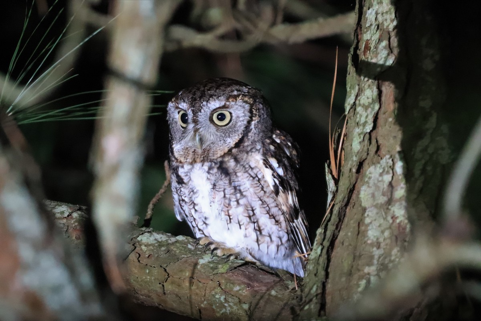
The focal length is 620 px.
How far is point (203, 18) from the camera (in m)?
0.751
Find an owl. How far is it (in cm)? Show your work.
Pixel: (236, 174)
Endpoints: (195, 85), (300, 275)
Size in pixels = sqrt((300 - 195)^2 + (275 - 85)^2) = 217 px
Real size: about 19.0 cm
Depth = focal length * real size / size in pixels = 620 * 19.0 / 217 = 54.3 cm
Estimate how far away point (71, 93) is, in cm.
72.9
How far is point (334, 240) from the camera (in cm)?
38.7
